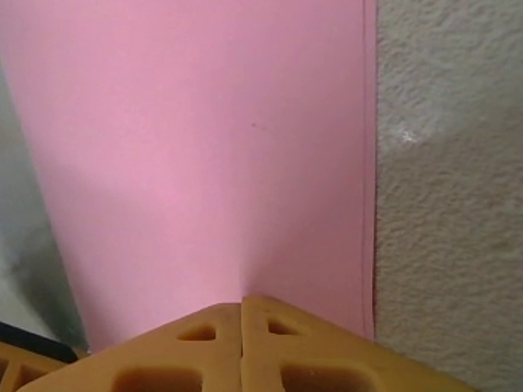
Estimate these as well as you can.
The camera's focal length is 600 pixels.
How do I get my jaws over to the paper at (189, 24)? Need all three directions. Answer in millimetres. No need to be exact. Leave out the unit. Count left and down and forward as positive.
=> [+8, -48, +5]
